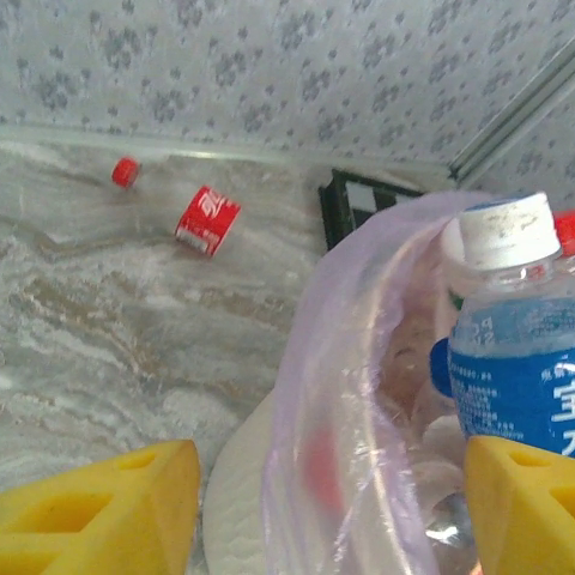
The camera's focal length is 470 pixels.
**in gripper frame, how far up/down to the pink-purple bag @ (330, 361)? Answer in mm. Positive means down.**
24

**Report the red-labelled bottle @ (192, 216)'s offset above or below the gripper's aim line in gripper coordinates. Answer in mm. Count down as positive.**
66

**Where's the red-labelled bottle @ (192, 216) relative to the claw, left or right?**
left

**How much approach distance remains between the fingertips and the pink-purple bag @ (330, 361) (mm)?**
71

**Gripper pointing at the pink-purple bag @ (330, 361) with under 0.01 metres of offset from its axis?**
No

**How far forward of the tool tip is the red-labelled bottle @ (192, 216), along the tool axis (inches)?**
15.2

